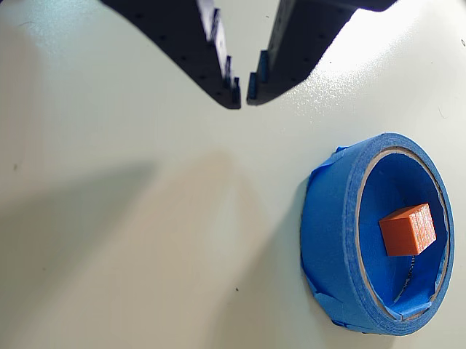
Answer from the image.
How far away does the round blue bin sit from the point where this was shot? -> Roughly 16.1 cm from the viewpoint.
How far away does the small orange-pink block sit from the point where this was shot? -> Roughly 17.9 cm from the viewpoint.
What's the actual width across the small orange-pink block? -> Best guess: 1.5 cm.
